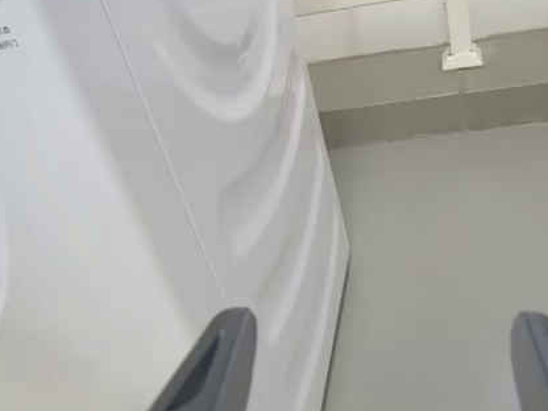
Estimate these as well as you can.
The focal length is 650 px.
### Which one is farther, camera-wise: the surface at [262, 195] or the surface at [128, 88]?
surface at [262, 195]

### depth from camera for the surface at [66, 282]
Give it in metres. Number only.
0.398

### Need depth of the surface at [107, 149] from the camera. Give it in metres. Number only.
0.344

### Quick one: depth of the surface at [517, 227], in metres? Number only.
0.784

